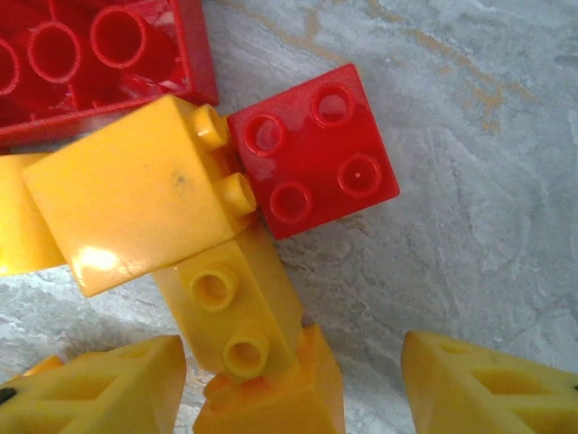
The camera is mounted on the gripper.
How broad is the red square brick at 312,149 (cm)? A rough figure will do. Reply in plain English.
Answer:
roughly 3 cm
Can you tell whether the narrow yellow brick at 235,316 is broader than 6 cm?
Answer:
no
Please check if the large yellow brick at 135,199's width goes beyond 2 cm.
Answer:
yes
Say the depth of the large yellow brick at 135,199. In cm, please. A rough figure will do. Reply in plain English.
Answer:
Maybe 7 cm.
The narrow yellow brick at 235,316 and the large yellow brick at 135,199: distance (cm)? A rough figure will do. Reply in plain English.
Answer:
roughly 3 cm
